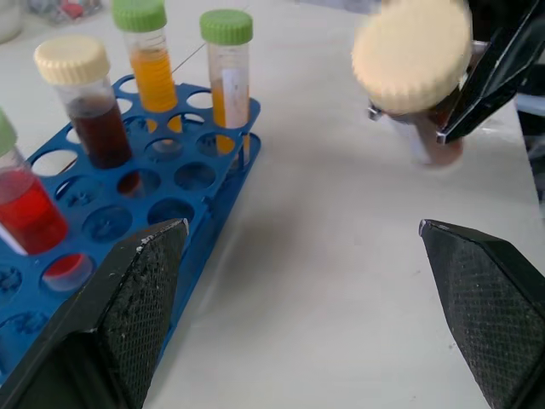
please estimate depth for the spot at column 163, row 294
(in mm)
80 mm
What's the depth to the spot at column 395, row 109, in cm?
11.5 cm
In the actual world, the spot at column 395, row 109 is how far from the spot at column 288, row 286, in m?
0.144 m
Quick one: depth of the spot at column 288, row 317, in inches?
8.3 in
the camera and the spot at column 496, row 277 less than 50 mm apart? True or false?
false
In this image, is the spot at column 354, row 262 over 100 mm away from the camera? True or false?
true
